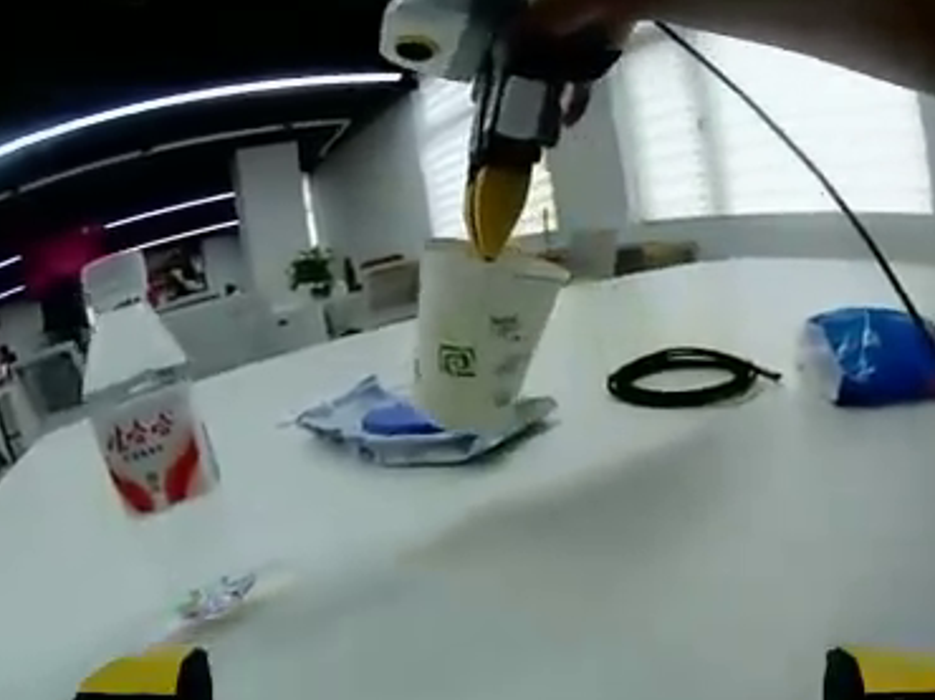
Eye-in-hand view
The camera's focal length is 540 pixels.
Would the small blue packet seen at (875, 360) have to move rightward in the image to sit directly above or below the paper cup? No.
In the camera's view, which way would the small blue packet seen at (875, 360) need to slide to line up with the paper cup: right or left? Left.
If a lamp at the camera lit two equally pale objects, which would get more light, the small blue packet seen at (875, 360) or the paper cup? The paper cup.
